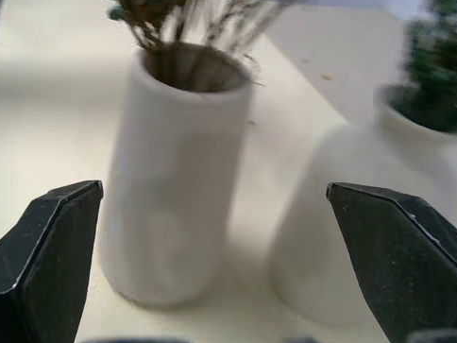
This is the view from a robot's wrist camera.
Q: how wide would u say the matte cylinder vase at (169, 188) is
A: 2.5 in
